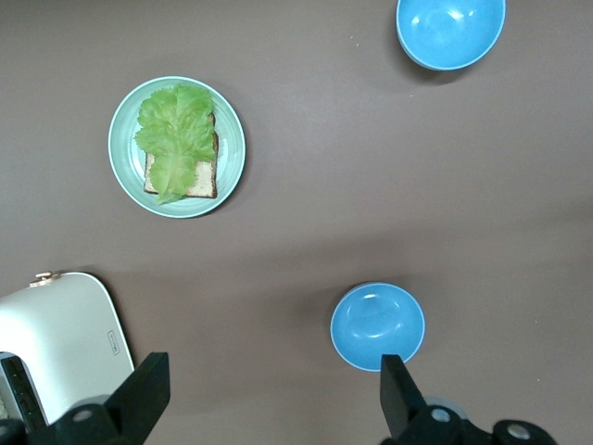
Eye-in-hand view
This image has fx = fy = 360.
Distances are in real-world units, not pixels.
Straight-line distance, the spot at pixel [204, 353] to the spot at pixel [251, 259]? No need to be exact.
181 mm
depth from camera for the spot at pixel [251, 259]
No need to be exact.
560 mm
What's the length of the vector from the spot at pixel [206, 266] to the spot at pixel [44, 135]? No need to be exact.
315 mm
